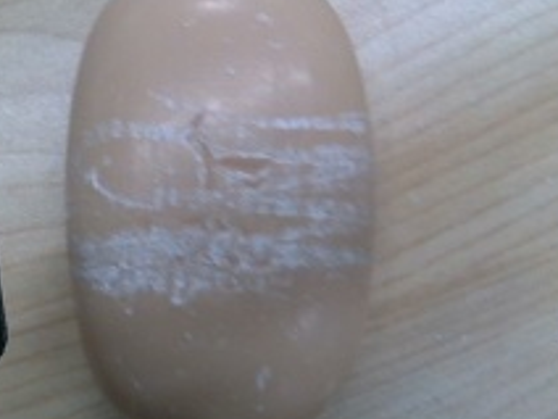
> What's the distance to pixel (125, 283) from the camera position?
10 cm
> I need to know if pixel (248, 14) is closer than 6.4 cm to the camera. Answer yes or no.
No
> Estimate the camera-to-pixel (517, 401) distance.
13 cm
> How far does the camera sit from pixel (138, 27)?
10 cm
